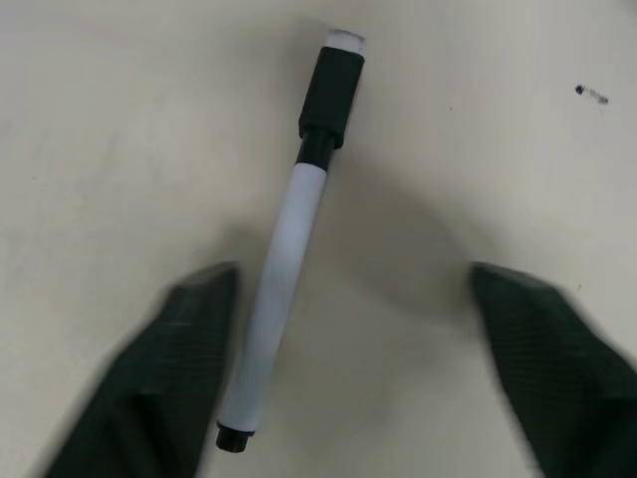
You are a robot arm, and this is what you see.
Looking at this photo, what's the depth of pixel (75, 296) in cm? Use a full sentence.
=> Relative to the camera, pixel (75, 296) sits at a depth of 10.2 centimeters.
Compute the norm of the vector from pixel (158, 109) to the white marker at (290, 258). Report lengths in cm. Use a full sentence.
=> As the crow flies, pixel (158, 109) to the white marker at (290, 258) is 6.0 centimeters.
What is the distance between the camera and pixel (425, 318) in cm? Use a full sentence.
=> The distance between the lens and pixel (425, 318) is 10.1 centimeters.
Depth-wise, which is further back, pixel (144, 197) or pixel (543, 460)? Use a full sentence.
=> Given pixel (144, 197) and pixel (543, 460), the farther one from the lens is pixel (144, 197).
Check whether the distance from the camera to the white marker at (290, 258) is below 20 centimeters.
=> Yes.
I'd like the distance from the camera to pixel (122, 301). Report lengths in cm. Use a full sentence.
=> In this image, the depth of pixel (122, 301) is roughly 10.2 centimeters.
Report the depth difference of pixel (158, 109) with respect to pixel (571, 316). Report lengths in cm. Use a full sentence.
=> How much farther pixel (158, 109) is than pixel (571, 316) from the camera: 4.1 centimeters.
